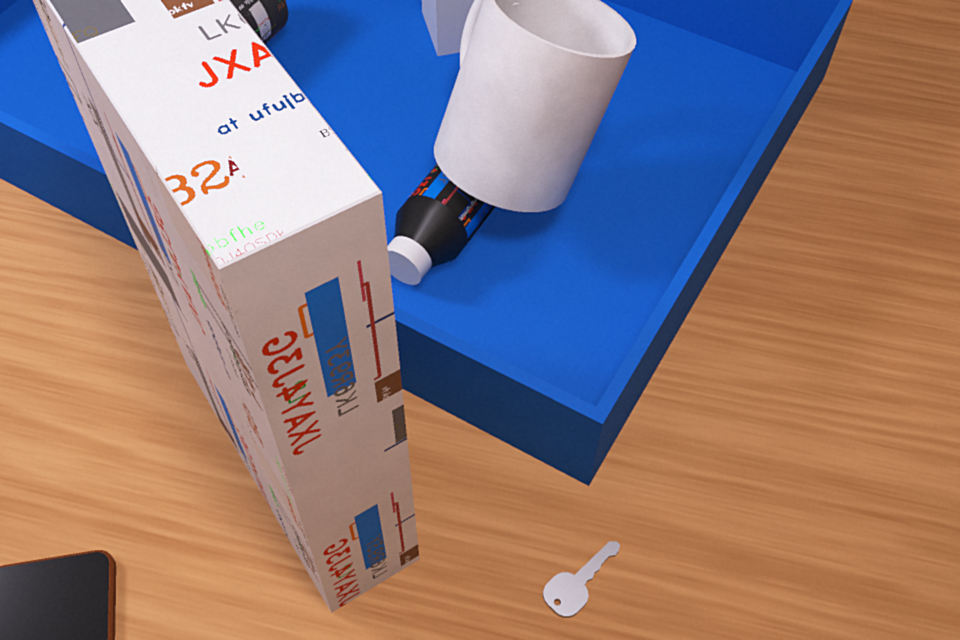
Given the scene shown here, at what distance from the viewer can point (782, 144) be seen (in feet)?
2.419

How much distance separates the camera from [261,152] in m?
0.331

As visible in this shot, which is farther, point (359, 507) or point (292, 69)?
point (292, 69)

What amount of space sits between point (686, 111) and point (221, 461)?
422 mm

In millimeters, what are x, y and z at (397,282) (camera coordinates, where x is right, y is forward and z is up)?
(-54, 680, 25)

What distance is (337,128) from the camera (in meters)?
0.759

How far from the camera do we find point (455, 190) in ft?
2.175

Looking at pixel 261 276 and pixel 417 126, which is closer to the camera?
pixel 261 276

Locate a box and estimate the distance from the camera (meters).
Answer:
(257, 266), 0.315 meters

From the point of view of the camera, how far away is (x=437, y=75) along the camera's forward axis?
2.599 ft

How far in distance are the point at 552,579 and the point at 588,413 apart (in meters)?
0.097

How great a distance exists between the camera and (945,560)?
22.77 inches

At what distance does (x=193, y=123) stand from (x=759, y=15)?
1.838 feet

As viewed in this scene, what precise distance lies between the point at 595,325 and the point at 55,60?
47.0cm

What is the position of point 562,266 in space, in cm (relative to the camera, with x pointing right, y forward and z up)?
(5.5, 68.9, 3.6)

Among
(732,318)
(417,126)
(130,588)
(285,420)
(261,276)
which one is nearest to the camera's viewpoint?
(261,276)

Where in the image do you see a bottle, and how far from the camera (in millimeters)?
[433,226], 651 millimeters

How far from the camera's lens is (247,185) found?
323 mm

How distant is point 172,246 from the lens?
0.390 metres
